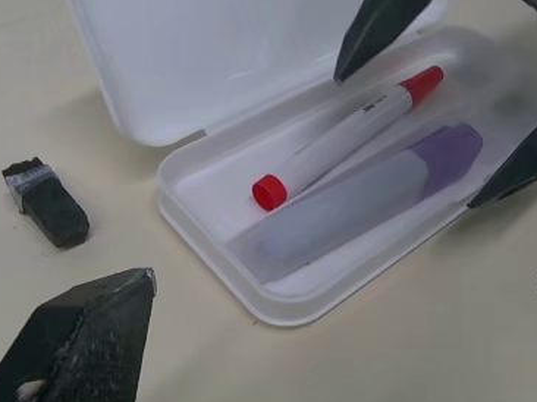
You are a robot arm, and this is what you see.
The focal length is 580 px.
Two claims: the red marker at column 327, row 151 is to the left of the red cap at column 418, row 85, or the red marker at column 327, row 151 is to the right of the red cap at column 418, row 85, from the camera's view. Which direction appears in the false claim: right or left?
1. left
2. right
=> 2
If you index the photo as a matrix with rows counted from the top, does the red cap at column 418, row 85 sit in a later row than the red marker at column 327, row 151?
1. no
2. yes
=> 1
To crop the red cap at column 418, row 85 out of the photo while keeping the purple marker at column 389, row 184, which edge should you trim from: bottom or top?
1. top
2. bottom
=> 1
